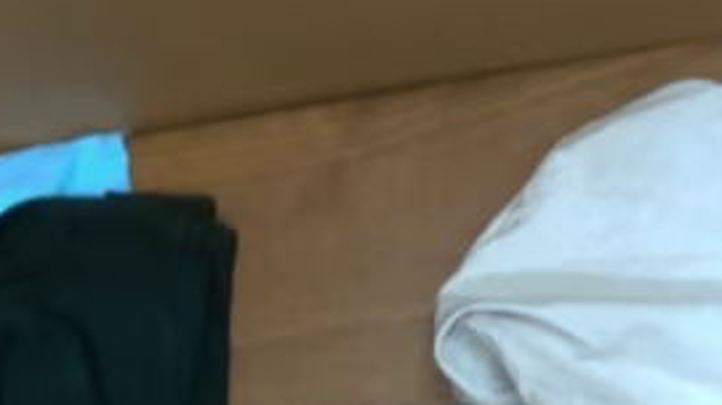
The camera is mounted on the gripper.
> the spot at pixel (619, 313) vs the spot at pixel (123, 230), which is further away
the spot at pixel (123, 230)
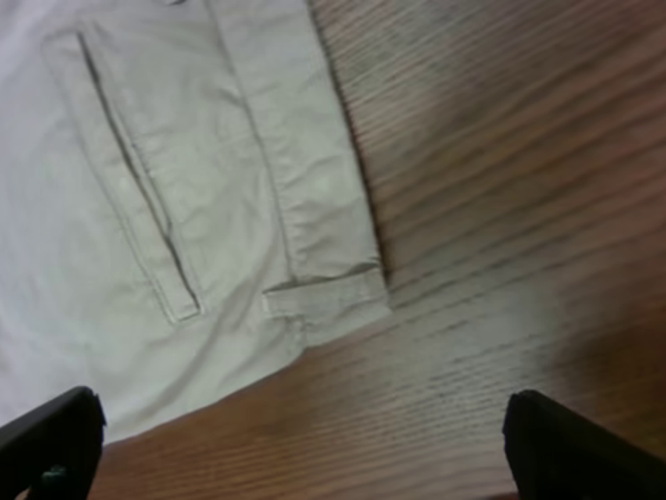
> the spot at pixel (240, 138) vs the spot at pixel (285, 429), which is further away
the spot at pixel (285, 429)
